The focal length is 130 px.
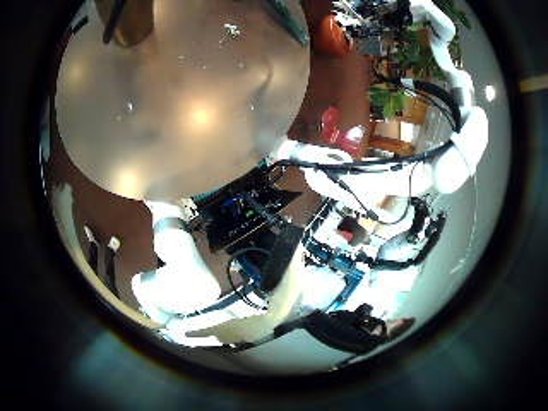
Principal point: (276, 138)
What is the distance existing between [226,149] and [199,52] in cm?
25.7

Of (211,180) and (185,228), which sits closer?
(185,228)

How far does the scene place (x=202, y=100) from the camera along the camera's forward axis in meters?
0.27

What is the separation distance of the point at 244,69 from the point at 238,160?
0.846ft

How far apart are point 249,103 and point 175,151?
22.8 centimetres

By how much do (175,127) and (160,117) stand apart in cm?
4.2

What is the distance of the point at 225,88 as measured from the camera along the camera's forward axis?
0.30 m

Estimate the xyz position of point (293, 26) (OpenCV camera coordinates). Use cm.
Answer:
(6.8, -43.5, 39.5)

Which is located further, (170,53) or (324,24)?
(324,24)

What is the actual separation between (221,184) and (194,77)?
0.945ft

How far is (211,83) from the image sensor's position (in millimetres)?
275

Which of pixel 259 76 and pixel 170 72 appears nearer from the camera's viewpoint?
pixel 170 72

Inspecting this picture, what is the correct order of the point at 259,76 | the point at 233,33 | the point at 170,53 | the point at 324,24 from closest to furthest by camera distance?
the point at 170,53 < the point at 233,33 < the point at 259,76 < the point at 324,24

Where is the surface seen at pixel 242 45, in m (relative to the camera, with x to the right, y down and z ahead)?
(-0.093, -0.257, 0.300)

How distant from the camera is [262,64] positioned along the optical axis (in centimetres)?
35.7

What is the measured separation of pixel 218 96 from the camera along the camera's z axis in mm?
295

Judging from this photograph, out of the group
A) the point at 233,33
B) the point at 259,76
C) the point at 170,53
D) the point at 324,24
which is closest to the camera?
the point at 170,53

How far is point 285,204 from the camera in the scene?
415 mm

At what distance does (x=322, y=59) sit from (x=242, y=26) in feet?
6.51

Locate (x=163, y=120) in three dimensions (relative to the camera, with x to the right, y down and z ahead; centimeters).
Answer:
(-24.1, -4.0, 22.0)

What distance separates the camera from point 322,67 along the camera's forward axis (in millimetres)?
1831

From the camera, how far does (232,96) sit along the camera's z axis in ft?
1.05

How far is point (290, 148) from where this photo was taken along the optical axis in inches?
18.09
